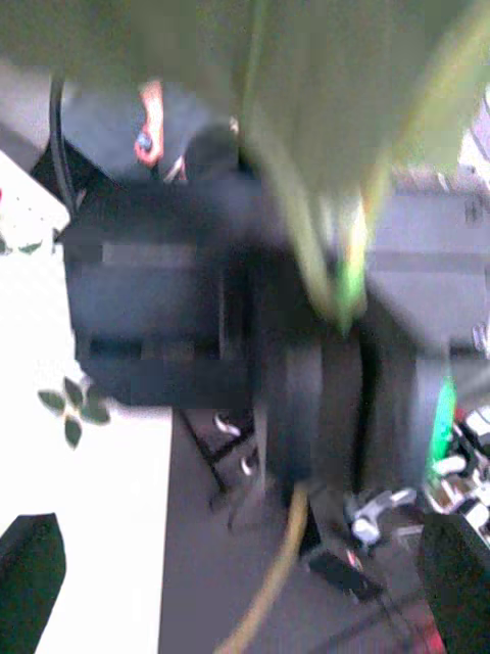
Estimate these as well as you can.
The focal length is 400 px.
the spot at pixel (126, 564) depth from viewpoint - 454 mm
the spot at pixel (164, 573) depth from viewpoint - 1461 mm
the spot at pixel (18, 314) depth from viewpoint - 599 mm
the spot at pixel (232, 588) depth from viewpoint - 1668 mm
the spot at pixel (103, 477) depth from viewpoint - 516 mm
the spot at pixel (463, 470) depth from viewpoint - 2256 mm
